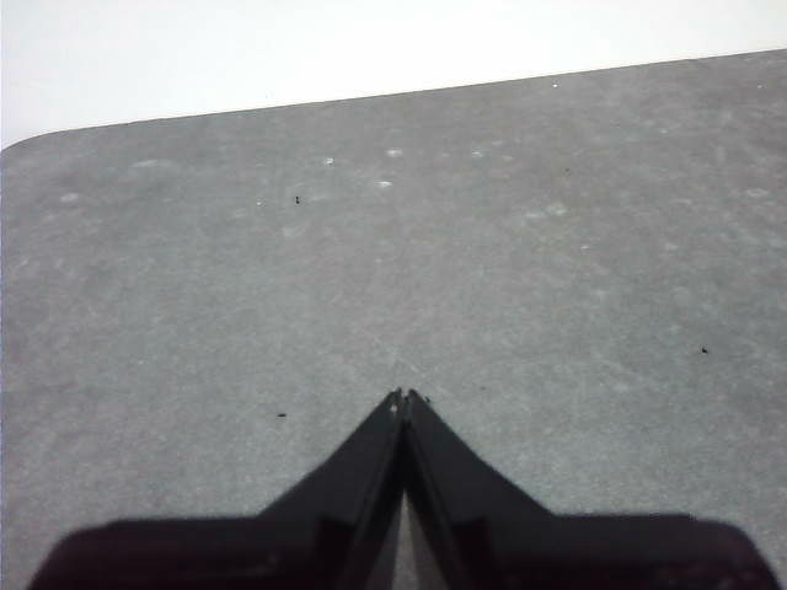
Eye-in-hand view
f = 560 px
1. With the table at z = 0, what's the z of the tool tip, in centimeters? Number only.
10.5
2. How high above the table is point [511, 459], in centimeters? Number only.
0.0
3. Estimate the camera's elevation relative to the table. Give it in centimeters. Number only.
20.4
